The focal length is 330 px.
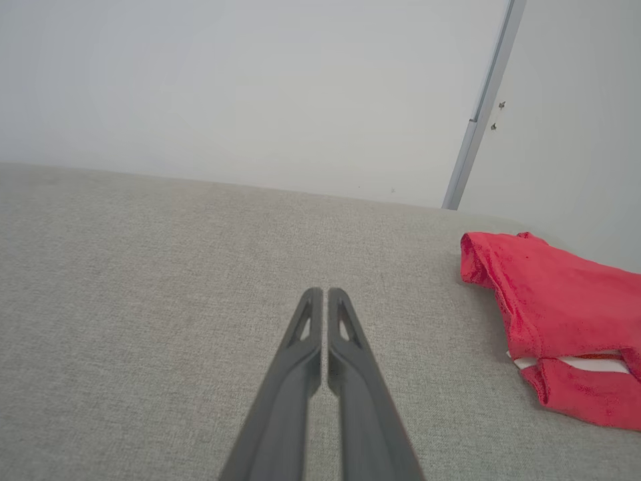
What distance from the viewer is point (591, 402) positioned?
0.649ft

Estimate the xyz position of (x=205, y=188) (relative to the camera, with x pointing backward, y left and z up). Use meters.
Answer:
(-0.424, 0.148, 0.066)

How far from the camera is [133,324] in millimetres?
221

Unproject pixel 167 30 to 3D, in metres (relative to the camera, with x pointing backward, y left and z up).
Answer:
(-0.512, 0.242, 0.333)

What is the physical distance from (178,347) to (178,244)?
116mm

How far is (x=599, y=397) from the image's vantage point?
19.9 cm

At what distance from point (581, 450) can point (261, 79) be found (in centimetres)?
58.8

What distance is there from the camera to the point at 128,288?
247 millimetres

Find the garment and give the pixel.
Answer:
(595, 321)

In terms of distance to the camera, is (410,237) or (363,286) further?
(410,237)

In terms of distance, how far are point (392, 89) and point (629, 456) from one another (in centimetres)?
53.1

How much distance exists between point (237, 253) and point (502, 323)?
22.9cm

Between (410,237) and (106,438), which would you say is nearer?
(106,438)

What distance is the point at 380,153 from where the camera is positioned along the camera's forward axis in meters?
0.603

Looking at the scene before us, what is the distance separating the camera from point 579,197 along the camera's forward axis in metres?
0.676

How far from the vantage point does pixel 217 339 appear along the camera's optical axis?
0.715 feet

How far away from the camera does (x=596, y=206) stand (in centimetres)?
68.3

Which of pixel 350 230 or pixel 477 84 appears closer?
pixel 350 230
